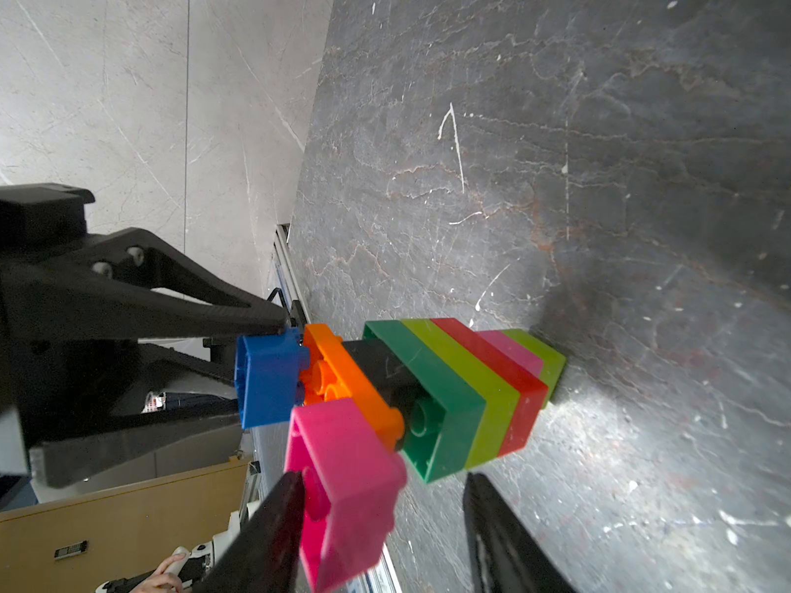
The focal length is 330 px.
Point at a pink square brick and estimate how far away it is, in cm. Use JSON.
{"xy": [355, 476], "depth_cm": 8.1}
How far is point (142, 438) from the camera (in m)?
0.124
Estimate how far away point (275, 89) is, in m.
0.567
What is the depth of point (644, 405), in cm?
14.8
